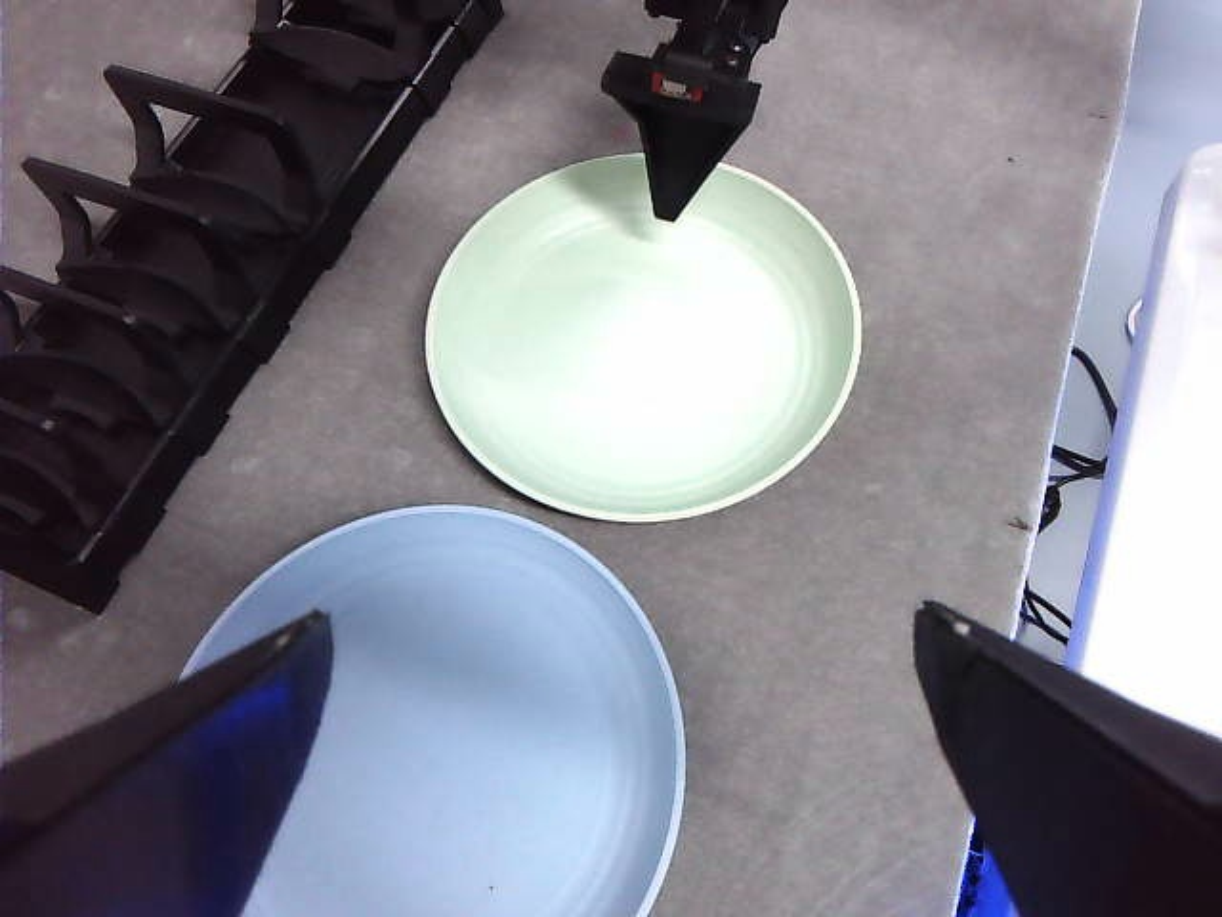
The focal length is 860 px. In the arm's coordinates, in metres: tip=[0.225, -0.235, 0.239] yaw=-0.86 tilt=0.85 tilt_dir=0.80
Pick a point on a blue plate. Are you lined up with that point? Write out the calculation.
Blue plate: at (457, 725)
Going straight down, the gripper lands at: (686, 799)
Offset right in the image: about -0.090 m
Offset up in the image: about 0.031 m
Image right, in the arm's axes = (cos(yaw), sin(yaw)) = (cos(-0.86), sin(-0.86)) = (0.652, -0.758)
Image up, in the arm's axes = (-sin(yaw), cos(yaw)) = (0.758, 0.652)
Move = offset right * image right + offset up * image up = -0.090 * (0.652, -0.758) + 0.031 * (0.758, 0.652) = (-0.035, 0.088) m
Goal = tip + move = (0.225, -0.235) + (-0.035, 0.088) = (0.190, -0.147) m
Distance to move = sqrt((-0.035)^2 + 0.088^2) = 0.095 m
Lined up (within 0.02 m)? 0.095 >= 0.02, so no
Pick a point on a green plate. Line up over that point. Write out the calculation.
Green plate: at (638, 354)
Going straight down, the gripper lands at: (686, 799)
Offset right in the image: about -0.014 m
Offset up in the image: about 0.202 m
Image right, in the arm's axes = (cos(yaw), sin(yaw)) = (cos(-0.86), sin(-0.86)) = (0.652, -0.758)
Image up, in the arm's axes = (-sin(yaw), cos(yaw)) = (0.758, 0.652)
Move = offset right * image right + offset up * image up = -0.014 * (0.652, -0.758) + 0.202 * (0.758, 0.652) = (0.144, 0.142) m
Goal = tip + move = (0.225, -0.235) + (0.144, 0.142) = (0.369, -0.093) m
Distance to move = sqrt(0.144^2 + 0.142^2) = 0.202 m
Lined up already (within 0.02 m)? 0.202 >= 0.02, so no
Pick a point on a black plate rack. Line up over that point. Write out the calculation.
Black plate rack: at (170, 289)
Going straight down, the gripper lands at: (686, 799)
Offset right in the image: about -0.237 m
Offset up in the image: about 0.233 m
Image right, in the arm's axes = (cos(yaw), sin(yaw)) = (cos(-0.86), sin(-0.86)) = (0.652, -0.758)
Image up, in the arm's axes = (-sin(yaw), cos(yaw)) = (0.758, 0.652)
Move = offset right * image right + offset up * image up = -0.237 * (0.652, -0.758) + 0.233 * (0.758, 0.652) = (0.022, 0.332) m
Goal = tip + move = (0.225, -0.235) + (0.022, 0.332) = (0.247, 0.097) m
Distance to move = sqrt(0.022^2 + 0.332^2) = 0.333 m
Lined up already (within 0.02 m)? 0.333 >= 0.02, so no
